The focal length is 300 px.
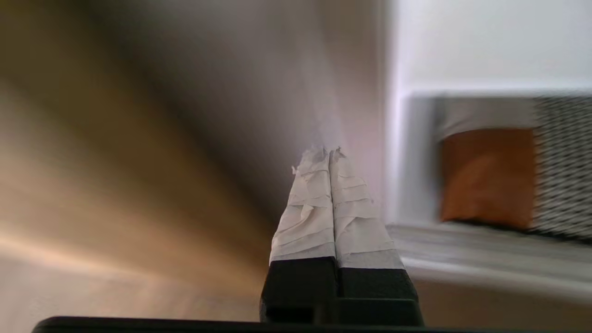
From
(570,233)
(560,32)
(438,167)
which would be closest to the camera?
(560,32)

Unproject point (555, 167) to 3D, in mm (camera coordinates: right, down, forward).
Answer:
(526, -7, 612)

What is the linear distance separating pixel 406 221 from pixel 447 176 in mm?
142

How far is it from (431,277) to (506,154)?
0.324 meters

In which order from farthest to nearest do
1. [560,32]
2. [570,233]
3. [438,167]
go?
[438,167] → [570,233] → [560,32]

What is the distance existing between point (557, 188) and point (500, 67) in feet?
1.368

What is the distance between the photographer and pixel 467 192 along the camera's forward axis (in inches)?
25.13

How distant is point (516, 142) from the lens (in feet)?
2.206

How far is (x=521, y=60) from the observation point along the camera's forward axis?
0.321 metres

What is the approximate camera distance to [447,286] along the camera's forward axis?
0.690 meters

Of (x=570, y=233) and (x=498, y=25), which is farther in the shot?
(x=570, y=233)

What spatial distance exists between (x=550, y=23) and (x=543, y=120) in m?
0.457

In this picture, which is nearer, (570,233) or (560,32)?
(560,32)

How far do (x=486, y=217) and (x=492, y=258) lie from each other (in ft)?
0.327

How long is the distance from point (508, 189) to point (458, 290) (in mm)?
250

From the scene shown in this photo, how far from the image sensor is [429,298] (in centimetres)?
68.8

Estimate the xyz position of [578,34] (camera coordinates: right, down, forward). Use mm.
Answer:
(289, -141, 311)

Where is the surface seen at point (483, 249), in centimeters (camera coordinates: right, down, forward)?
(40.0, 17.1, 64.7)

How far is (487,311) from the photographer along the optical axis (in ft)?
2.130

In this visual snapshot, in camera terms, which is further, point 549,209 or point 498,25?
point 549,209

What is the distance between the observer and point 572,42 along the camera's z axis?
31.0cm

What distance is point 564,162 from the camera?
0.612m

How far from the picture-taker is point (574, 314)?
2.005 ft
